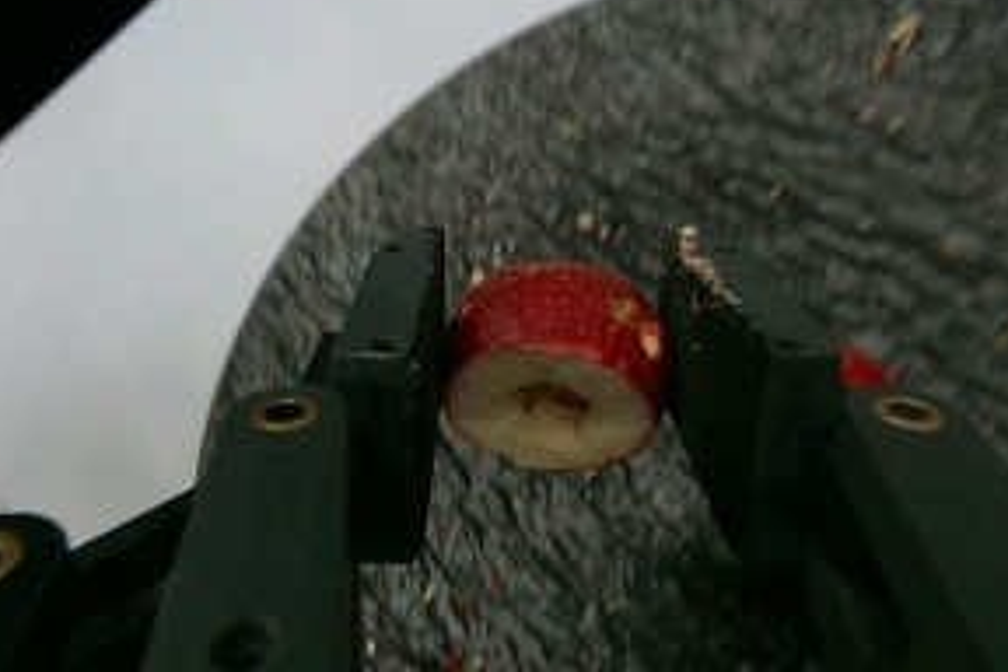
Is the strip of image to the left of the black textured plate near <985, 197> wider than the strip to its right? Yes
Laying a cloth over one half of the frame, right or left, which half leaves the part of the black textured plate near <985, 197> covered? Right
